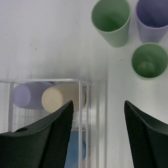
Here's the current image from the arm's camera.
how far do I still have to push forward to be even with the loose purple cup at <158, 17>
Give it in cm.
Roughly 27.3 centimetres ahead of the tips.
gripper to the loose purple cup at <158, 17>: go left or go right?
Right for the loose purple cup at <158, 17>.
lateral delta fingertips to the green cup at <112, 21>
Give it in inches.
Should be 1.5 inches right.
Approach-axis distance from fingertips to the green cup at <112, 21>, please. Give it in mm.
Close to 295 millimetres.
